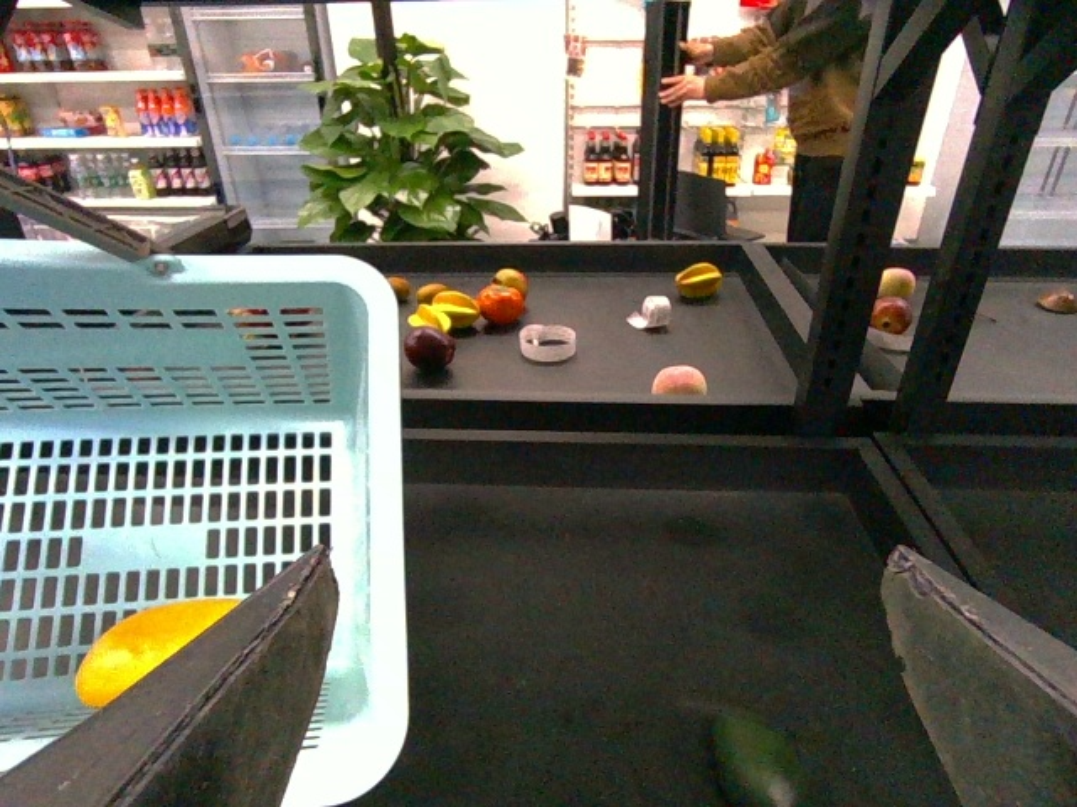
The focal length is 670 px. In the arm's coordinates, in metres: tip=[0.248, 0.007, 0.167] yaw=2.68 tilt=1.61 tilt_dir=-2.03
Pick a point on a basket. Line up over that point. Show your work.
Basket: at (374, 506)
Where the gripper would land: below the image
Gap right in the image ≈ -0.097 m
Gap up in the image ≈ 0.204 m
Image right, in the arm's axes = (cos(yaw), sin(yaw)) = (cos(2.68), sin(2.68)) = (-0.895, 0.445)
Image up, in the arm's axes = (-sin(yaw), cos(yaw)) = (-0.445, -0.895)
Move = gap right × image right + gap up × image up = -0.097 × (-0.895, 0.445) + 0.204 × (-0.445, -0.895) = (-0.004, -0.226) m
New position = tip + move = (0.248, 0.007) + (-0.004, -0.226) = (0.244, -0.219) m
Distance to move = √((-0.004)² + (-0.226)²) = 0.226 m
Already lined up (within 0.02 m)? 0.226 ≥ 0.02, so no
